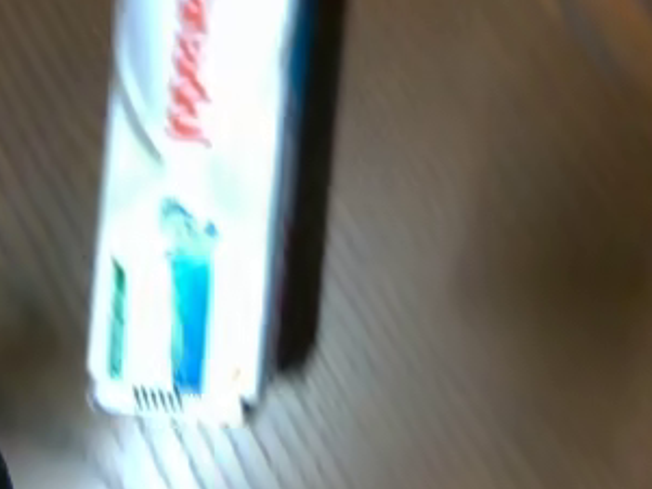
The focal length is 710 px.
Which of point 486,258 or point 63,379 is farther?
point 63,379

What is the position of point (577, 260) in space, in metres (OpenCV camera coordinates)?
(0.068, 0.004, 0.187)

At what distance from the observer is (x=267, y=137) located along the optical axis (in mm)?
180

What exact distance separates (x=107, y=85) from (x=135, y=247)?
0.059 m

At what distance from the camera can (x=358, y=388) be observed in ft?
0.671

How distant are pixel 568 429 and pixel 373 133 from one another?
0.321 feet

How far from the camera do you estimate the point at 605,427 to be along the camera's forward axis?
18.8 cm

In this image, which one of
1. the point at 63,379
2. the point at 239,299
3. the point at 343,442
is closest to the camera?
the point at 239,299

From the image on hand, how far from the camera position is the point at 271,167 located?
0.591 feet

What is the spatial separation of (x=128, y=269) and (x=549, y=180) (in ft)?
0.379

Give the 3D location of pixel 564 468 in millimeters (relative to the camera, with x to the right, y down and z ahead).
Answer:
(65, 61, 192)

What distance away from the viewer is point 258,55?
179 mm

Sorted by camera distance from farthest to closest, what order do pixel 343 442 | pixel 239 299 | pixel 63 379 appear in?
pixel 63 379 > pixel 343 442 > pixel 239 299

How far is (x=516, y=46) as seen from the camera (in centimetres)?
18.7

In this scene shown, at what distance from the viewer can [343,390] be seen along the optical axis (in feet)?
0.675

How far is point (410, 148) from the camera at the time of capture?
196mm

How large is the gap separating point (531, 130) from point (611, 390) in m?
0.073

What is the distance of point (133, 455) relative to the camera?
224mm

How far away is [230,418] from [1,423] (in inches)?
3.82

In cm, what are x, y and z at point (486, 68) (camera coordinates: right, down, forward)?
(4.4, -4.8, 19.0)

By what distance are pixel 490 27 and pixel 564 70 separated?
23mm

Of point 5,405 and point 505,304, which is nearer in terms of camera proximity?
point 505,304
